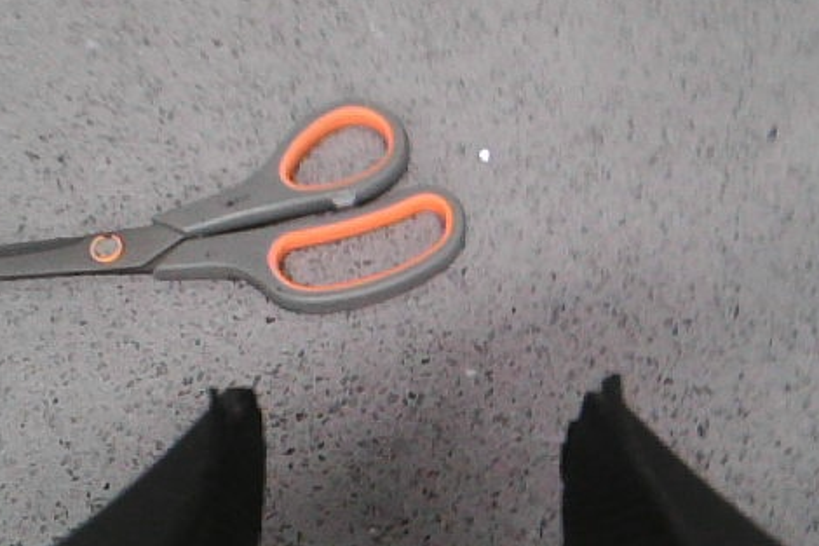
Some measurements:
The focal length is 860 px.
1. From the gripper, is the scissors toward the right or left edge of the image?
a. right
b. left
b
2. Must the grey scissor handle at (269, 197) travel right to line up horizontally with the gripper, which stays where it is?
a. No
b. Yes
b
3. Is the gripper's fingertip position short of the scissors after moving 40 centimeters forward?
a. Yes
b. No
b
